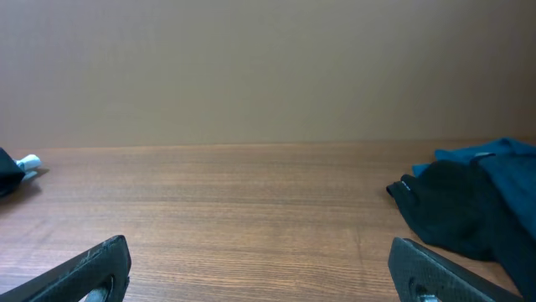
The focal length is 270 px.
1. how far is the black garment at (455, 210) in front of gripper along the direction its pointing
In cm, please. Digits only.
22.1
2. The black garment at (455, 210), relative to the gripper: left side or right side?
right
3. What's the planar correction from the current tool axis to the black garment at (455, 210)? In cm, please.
24.9 to the right; 15.0 down
